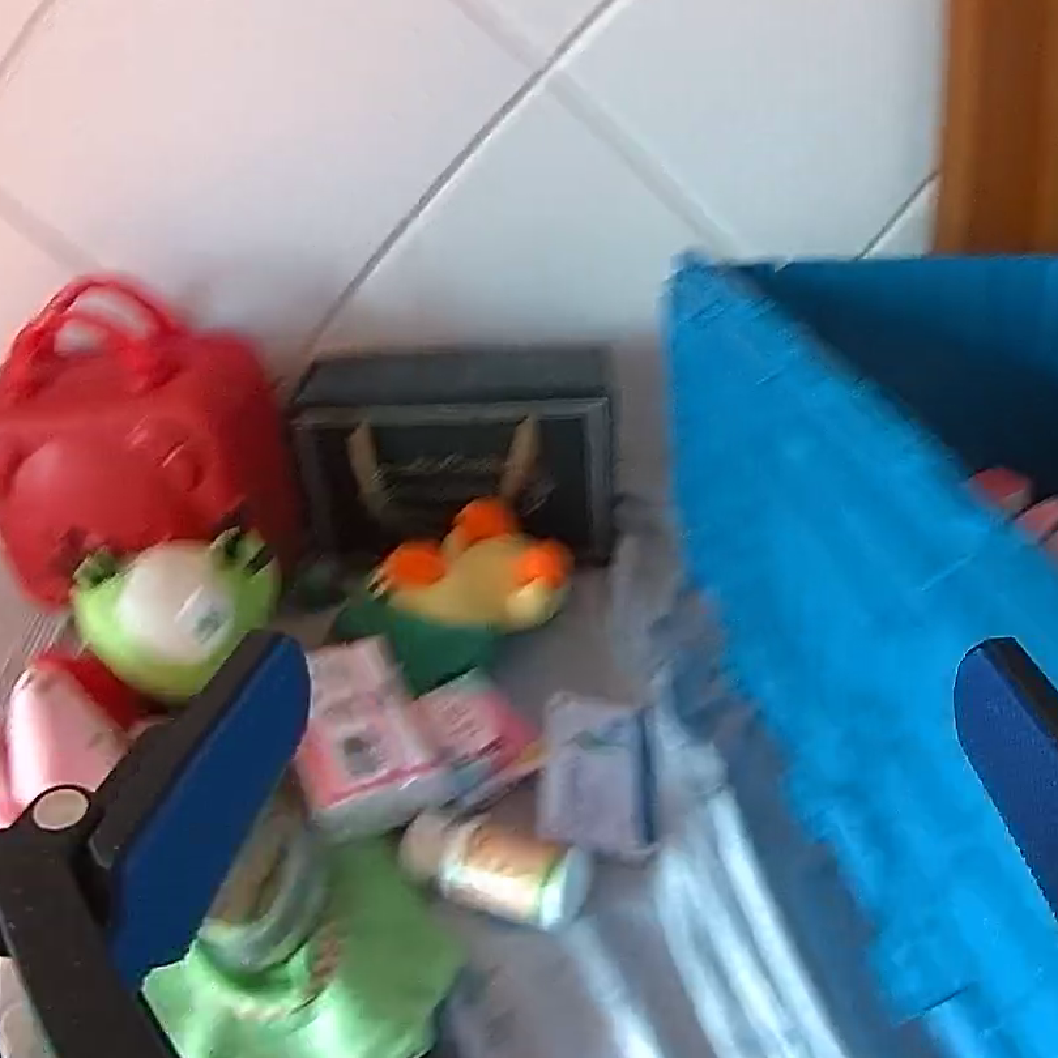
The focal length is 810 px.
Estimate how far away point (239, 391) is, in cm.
55.4
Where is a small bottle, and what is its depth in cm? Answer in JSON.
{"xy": [499, 861], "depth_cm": 38.4}
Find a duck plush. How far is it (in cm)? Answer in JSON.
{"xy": [473, 587], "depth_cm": 55.8}
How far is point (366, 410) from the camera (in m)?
0.606
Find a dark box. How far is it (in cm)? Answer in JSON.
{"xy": [460, 443], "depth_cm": 62.1}
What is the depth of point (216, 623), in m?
0.414
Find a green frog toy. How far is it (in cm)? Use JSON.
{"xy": [173, 613], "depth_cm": 40.1}
